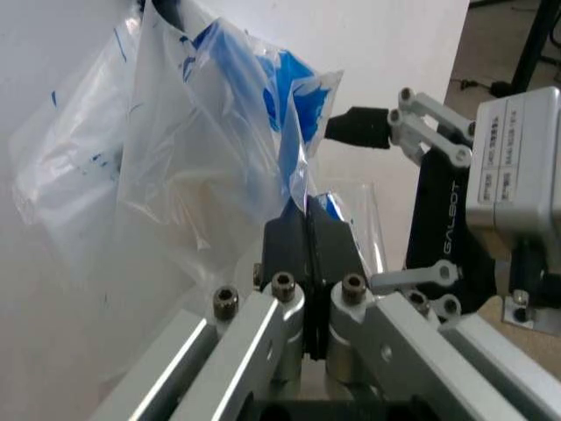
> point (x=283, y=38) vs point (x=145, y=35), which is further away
point (x=283, y=38)
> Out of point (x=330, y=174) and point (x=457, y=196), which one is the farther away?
point (x=330, y=174)
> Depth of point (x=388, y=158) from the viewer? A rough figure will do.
approximately 55 cm
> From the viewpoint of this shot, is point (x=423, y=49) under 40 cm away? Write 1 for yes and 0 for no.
0
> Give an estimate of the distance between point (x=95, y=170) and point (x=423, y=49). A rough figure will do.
approximately 51 cm
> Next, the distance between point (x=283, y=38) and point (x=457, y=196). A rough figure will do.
approximately 25 cm
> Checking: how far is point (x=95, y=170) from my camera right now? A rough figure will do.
approximately 24 cm
